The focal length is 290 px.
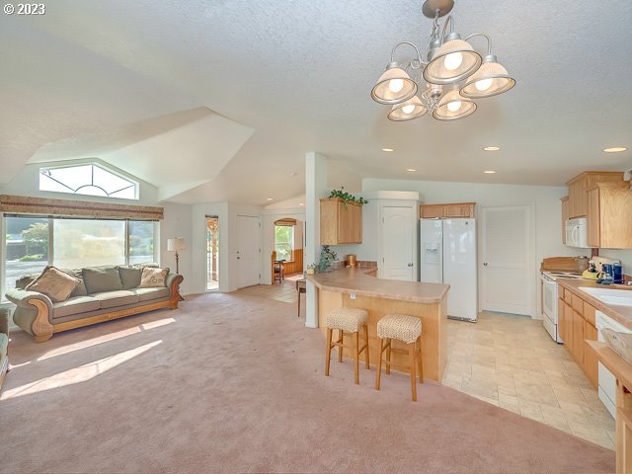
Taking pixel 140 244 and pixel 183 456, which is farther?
pixel 140 244

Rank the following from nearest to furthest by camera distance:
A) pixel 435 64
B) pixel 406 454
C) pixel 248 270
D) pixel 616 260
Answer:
pixel 435 64, pixel 406 454, pixel 616 260, pixel 248 270

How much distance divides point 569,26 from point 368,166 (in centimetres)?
342

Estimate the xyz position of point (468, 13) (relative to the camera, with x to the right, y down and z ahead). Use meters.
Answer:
(0.68, -1.00, 1.29)

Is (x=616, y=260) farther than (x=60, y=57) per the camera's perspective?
Yes

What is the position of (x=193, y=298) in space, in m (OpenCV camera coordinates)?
(-2.82, 1.41, 6.59)

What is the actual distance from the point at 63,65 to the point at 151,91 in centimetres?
66

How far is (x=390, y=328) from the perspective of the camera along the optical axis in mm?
2590

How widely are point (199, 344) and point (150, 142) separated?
318 cm

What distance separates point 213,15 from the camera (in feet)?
4.94

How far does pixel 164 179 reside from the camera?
602 centimetres

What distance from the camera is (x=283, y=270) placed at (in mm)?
9703

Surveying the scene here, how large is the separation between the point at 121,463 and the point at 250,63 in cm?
275

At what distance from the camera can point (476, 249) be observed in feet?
16.1

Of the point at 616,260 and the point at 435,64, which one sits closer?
the point at 435,64

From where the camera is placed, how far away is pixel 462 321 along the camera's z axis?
4.78 m

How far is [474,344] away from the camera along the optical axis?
12.5ft

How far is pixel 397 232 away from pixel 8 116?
498 cm

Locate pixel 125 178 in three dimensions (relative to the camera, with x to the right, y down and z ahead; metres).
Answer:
(-3.96, -1.23, 6.00)

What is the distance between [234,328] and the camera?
450 cm

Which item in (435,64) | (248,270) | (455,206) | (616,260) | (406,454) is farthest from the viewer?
(248,270)

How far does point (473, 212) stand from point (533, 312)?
202 centimetres

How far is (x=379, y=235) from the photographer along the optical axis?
503cm
